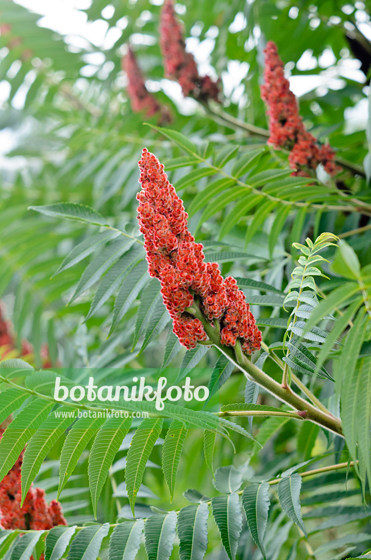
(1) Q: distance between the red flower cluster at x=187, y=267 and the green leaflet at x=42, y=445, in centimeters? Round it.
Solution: 20 cm
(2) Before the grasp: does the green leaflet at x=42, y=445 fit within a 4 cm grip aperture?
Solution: Yep
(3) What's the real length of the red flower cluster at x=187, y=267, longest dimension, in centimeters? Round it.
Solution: 18 cm
